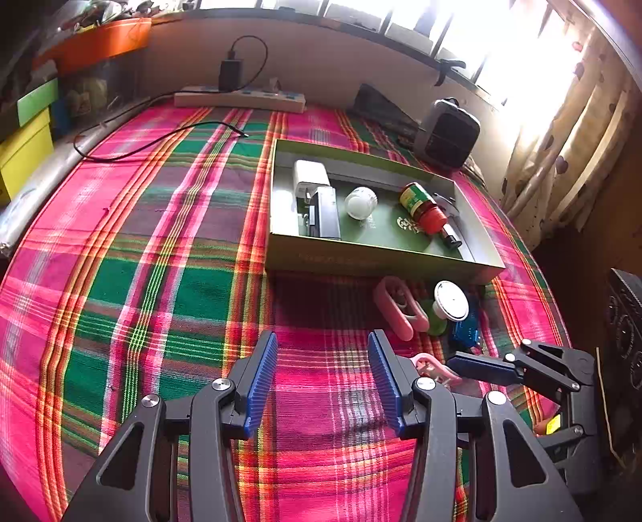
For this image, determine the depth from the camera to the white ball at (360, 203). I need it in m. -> about 0.215 m
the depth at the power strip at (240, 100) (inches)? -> about 13.9 in
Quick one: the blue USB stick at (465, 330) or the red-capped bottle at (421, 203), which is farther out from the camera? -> the red-capped bottle
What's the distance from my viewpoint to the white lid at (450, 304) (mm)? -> about 161 mm
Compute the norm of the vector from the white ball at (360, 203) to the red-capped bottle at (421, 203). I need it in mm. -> about 74 mm
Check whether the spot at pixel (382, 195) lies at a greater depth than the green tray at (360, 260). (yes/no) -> yes
